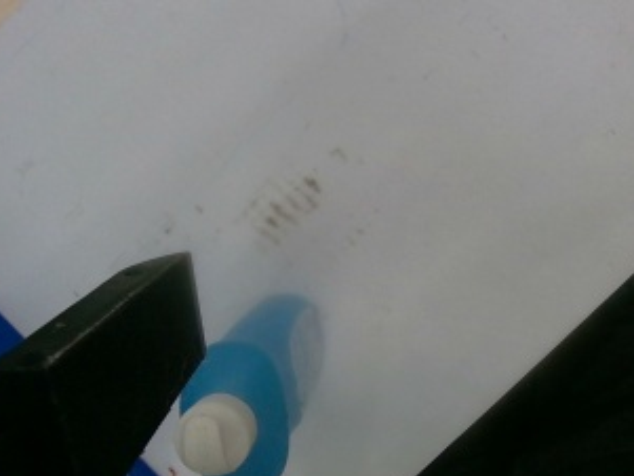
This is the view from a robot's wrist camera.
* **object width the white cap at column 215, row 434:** 0.032 m
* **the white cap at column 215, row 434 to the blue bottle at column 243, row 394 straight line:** 0.023 m
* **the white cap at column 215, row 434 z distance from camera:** 0.189 m
